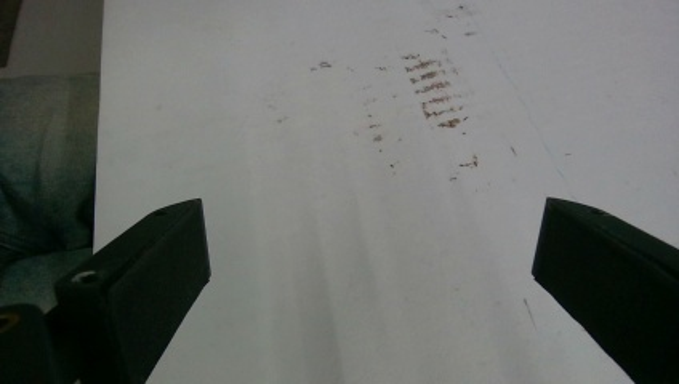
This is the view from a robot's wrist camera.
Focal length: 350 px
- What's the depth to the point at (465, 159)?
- Roughly 23.8 cm.
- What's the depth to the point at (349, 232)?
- Roughly 21.2 cm.
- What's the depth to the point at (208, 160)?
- Roughly 22.8 cm.
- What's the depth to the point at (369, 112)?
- Roughly 24.9 cm.
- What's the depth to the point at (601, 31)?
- Roughly 29.7 cm.
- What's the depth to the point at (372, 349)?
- Roughly 18.6 cm.
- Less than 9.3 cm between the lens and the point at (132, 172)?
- No.
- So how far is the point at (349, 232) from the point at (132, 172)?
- Roughly 14.4 cm.
